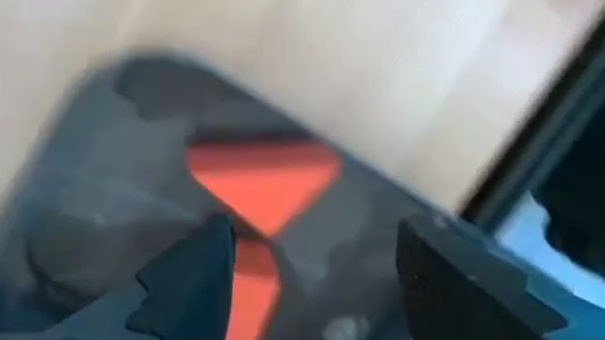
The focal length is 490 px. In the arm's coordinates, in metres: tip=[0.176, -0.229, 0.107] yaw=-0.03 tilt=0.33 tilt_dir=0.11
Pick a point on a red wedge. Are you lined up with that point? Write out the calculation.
Red wedge: at (265, 178)
Going straight down, the gripper lands at: (198, 119)
Offset right in the picture ≈ 0.019 m
Offset up in the picture ≈ -0.016 m
Picture right, in the arm's axes = (cos(yaw), sin(yaw)) = (cos(-0.03), sin(-0.03)) = (1.000, -0.030)
Picture up, in the arm's axes = (-sin(yaw), cos(yaw)) = (0.030, 1.000)
Move = offset right × picture right + offset up × picture up = 0.019 × (1.000, -0.030) + (-0.016) × (0.030, 1.000) = (0.019, -0.017) m
New position = tip + move = (0.176, -0.229) + (0.019, -0.017) = (0.195, -0.246) m
Distance to move = √(0.019² + (-0.017)²) = 0.025 m
Lined up (within 0.02 m)? 0.025 ≥ 0.02, so no
